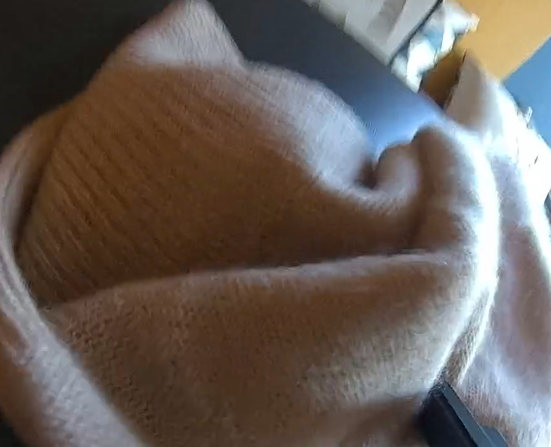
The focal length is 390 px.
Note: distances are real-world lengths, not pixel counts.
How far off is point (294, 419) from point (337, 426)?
0.040 ft

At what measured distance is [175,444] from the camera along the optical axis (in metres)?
0.076

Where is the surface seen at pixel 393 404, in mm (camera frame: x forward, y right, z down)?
(92, 32, 48)

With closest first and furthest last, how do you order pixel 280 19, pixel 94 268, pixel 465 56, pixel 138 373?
pixel 138 373 → pixel 94 268 → pixel 280 19 → pixel 465 56

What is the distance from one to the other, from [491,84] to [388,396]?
0.952 metres

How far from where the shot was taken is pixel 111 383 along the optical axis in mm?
79

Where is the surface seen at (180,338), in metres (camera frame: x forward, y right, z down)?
(0.084, -0.022, 0.026)

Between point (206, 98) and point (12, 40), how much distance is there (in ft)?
0.424

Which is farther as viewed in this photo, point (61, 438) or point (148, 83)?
point (148, 83)

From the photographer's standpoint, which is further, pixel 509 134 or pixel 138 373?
pixel 509 134

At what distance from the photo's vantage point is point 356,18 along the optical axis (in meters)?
0.674

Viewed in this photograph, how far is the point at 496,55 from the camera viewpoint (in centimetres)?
81.2

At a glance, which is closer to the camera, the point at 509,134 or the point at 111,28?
the point at 111,28

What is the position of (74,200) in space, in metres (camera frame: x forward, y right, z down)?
(0.108, -0.062, -0.009)

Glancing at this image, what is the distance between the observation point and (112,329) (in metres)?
0.083

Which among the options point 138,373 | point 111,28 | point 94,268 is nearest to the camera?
point 138,373

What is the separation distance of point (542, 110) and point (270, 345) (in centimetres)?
120.2

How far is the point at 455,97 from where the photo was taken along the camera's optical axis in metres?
0.809

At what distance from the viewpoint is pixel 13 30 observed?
0.153 meters

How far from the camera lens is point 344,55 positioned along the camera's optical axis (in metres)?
0.357

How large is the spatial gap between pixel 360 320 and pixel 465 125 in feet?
2.849

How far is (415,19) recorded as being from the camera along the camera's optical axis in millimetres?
683
